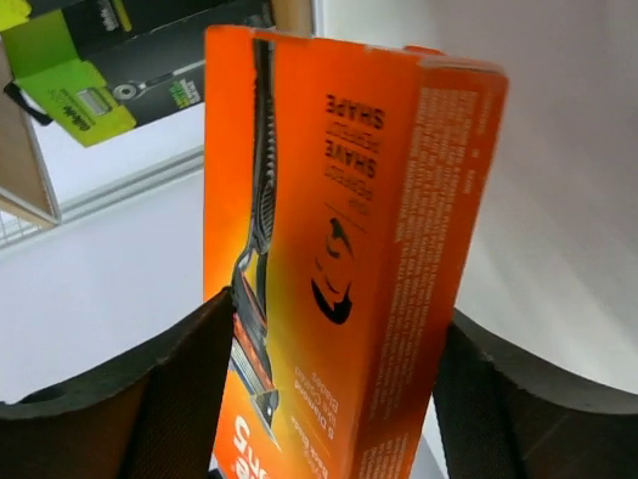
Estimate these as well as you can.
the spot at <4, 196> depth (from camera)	31.2 centimeters
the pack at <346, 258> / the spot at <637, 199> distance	7.7 centimeters
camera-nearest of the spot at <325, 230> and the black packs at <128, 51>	The spot at <325, 230>
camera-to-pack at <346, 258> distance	9.7 centimeters
